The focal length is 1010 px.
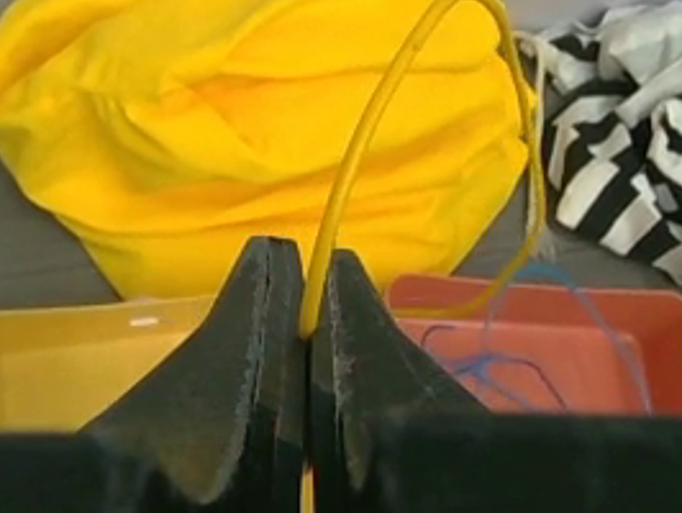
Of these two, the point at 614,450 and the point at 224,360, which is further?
the point at 224,360

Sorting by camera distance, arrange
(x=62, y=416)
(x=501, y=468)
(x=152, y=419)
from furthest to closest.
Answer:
(x=62, y=416) > (x=152, y=419) > (x=501, y=468)

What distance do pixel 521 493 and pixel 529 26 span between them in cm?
68.8

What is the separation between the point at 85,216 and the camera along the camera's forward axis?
529mm

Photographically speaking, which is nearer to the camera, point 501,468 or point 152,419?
point 501,468

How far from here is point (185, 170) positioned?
1.571 feet

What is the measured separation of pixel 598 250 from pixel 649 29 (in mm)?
152

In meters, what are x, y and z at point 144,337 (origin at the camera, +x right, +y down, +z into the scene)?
(-0.102, 0.041, 0.528)

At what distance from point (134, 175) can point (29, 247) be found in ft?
0.277

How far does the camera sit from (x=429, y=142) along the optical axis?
54.8 cm

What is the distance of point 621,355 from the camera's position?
24.38 inches

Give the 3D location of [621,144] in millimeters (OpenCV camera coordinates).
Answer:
(176, -70, 630)

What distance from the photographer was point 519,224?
0.639m

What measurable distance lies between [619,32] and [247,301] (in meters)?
0.605

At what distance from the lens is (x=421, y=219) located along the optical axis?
0.569 meters

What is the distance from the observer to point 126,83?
0.467 m

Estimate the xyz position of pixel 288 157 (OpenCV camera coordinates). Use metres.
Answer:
(-0.026, -0.049, 0.490)

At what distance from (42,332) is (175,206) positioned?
0.302 feet

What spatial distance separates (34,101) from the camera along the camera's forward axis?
477 millimetres

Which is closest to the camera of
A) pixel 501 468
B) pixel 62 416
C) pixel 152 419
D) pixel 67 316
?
pixel 501 468

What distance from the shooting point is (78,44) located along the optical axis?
0.488 m

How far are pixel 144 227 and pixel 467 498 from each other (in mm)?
511
